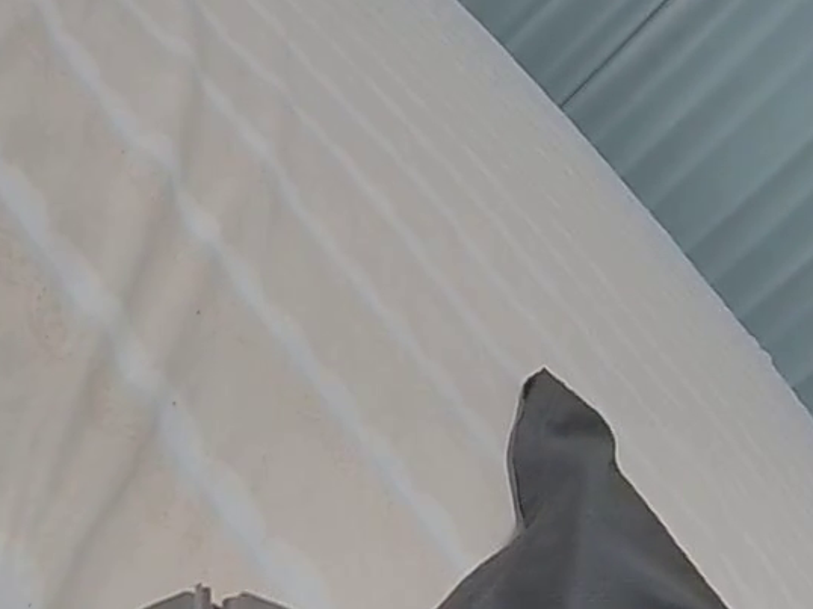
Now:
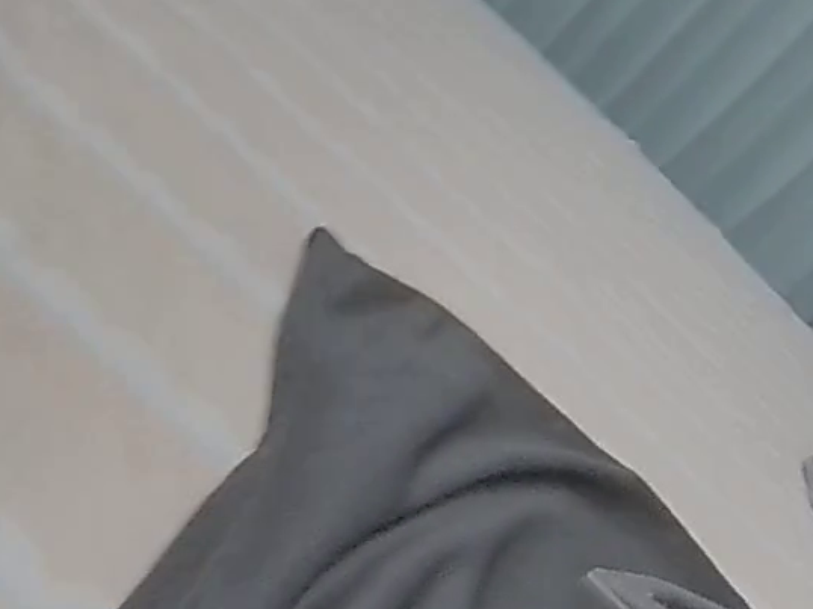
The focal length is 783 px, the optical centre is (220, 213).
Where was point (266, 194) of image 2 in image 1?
[473, 343]
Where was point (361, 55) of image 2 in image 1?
[543, 236]
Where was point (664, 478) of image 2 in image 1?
out of view
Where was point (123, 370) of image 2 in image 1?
[381, 465]
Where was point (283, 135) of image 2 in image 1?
[487, 296]
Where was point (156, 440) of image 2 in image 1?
[405, 525]
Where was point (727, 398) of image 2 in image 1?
out of view
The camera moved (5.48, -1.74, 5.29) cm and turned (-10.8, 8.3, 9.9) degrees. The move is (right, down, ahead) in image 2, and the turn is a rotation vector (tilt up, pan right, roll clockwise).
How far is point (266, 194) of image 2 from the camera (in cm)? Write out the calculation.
Match in image 1: (473, 343)
Lens distortion: too large to triangulate
Estimated depth ≈ 34.4 cm
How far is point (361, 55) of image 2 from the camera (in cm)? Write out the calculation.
Match in image 1: (543, 236)
Lens distortion: too large to triangulate
Estimated depth ≈ 57.3 cm
